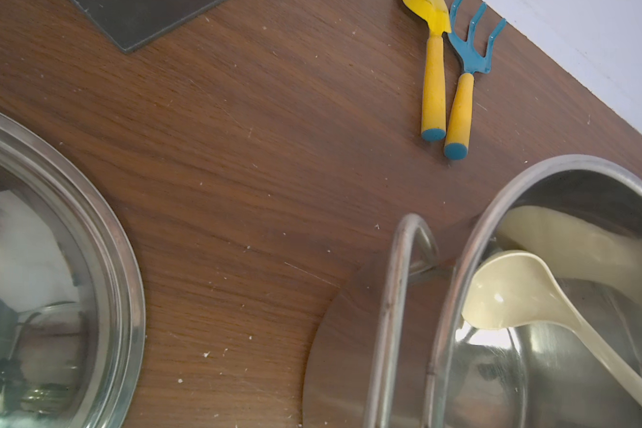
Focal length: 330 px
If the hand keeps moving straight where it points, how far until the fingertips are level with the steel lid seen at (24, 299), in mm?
92 mm

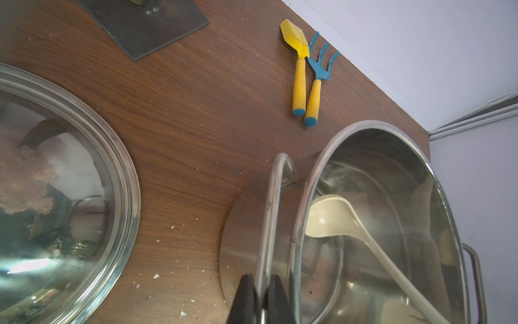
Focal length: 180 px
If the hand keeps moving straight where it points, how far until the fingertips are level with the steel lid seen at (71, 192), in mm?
97 mm

